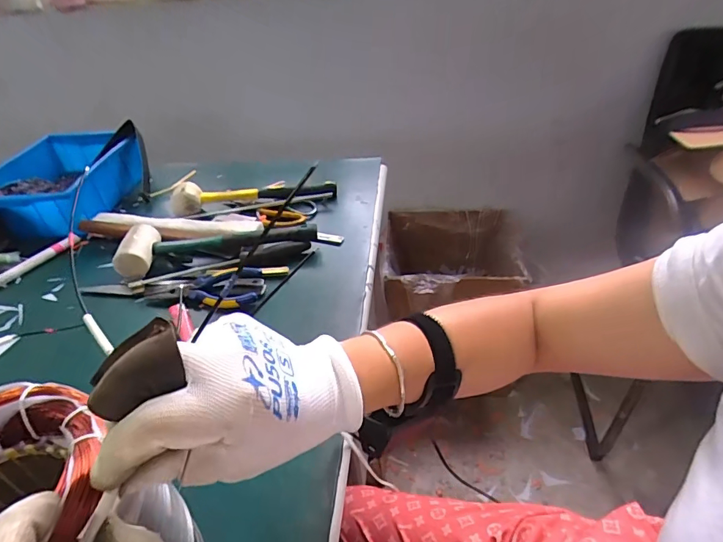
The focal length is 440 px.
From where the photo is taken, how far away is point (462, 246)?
146.0 cm

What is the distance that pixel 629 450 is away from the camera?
1.152 meters

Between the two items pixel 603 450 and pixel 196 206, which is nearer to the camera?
pixel 196 206

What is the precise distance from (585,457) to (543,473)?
13.4cm

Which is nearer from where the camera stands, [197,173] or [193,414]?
[193,414]

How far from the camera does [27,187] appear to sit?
0.841 meters

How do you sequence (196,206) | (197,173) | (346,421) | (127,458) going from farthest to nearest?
(197,173)
(196,206)
(346,421)
(127,458)

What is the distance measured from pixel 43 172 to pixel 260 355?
3.152 ft

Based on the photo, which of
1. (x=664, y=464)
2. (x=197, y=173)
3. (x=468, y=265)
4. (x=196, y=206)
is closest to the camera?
(x=196, y=206)

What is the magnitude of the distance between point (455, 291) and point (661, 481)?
2.314ft

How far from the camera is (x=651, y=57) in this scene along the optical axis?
1.443m

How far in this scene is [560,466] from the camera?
1161 millimetres

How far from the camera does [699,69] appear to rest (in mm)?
957

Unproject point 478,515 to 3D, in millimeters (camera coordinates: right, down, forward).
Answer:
(146, 306, 545)

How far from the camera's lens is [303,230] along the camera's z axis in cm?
65.5

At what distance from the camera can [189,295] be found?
1.886 feet

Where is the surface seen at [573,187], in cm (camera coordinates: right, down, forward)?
(78.0, -30.9, 160.4)

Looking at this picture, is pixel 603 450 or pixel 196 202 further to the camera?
pixel 603 450

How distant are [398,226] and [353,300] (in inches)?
33.77

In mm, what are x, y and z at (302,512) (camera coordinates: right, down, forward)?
(-48, 196, 353)

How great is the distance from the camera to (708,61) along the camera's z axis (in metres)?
0.946

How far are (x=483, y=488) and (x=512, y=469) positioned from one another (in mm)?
97

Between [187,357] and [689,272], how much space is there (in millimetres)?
296
